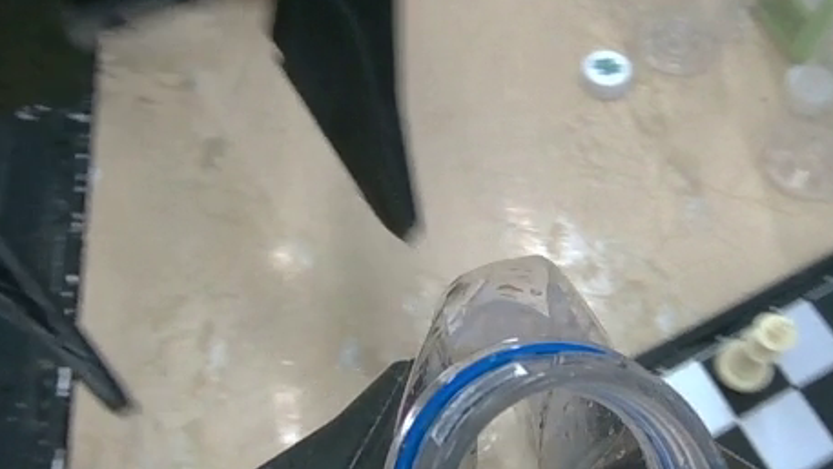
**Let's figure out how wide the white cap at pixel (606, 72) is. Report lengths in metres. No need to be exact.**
My estimate is 0.03 metres.

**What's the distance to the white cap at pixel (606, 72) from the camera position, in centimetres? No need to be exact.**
I'd estimate 45 centimetres.

